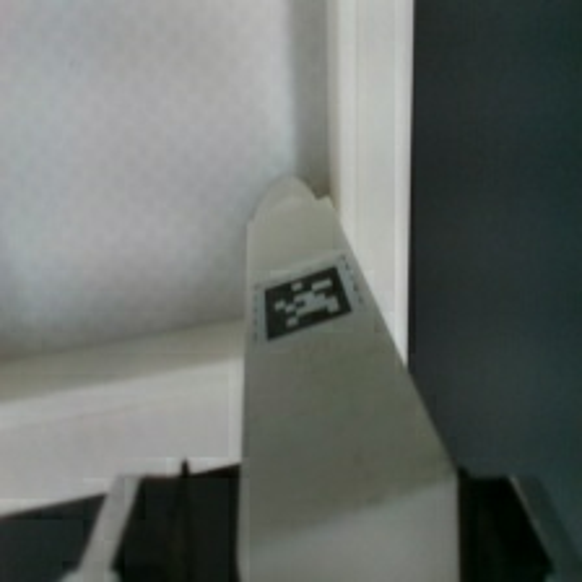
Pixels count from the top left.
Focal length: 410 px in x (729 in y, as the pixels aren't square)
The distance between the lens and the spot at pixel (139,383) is 168 millimeters.
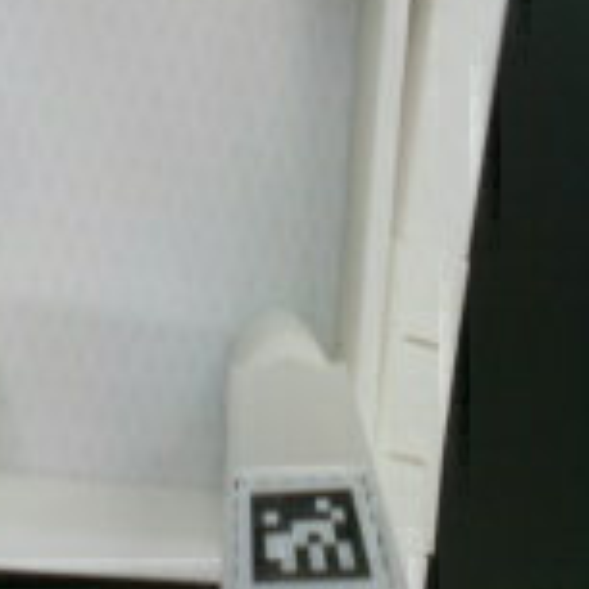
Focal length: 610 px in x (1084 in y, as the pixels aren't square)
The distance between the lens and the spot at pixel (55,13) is 175 millimeters.
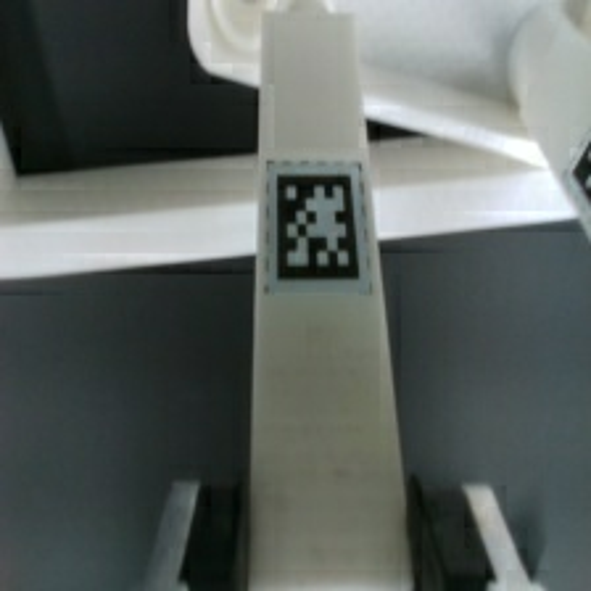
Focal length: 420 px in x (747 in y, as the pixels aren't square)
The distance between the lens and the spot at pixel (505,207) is 243 millimeters.
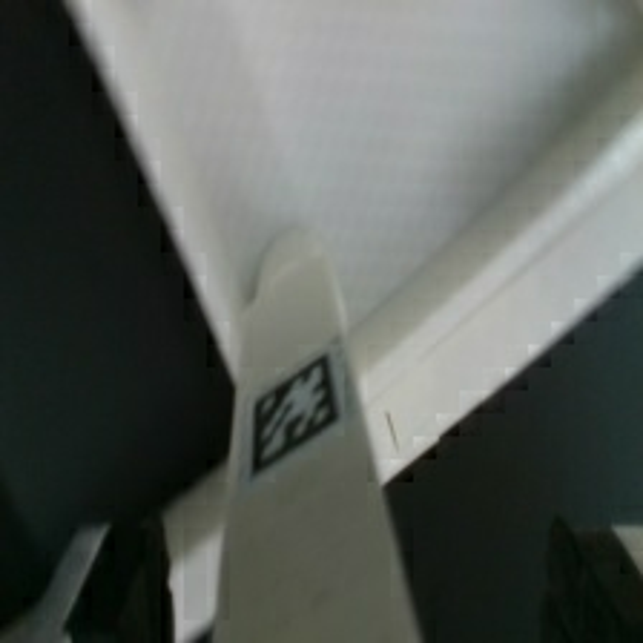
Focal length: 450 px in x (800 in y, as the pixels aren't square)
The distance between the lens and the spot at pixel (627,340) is 212 millimeters.
